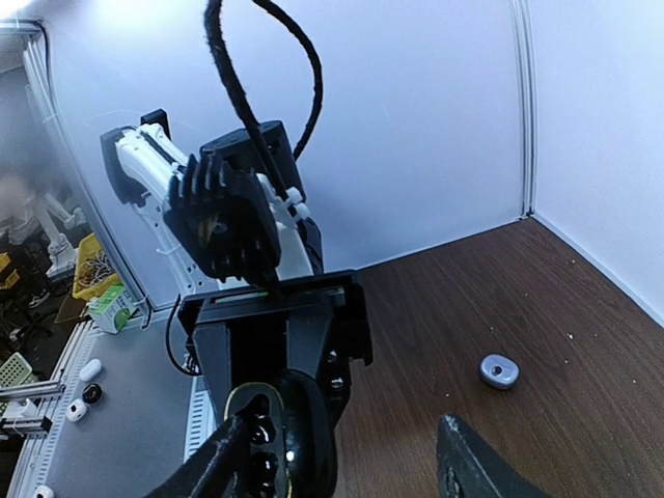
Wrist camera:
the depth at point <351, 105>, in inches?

26.0 in

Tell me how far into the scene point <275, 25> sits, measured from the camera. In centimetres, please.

55.2 cm

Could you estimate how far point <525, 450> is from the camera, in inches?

14.1 in

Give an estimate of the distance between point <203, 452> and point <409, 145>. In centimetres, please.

73.1 cm

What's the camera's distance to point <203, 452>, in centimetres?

6.9 cm

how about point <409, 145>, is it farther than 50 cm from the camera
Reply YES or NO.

YES

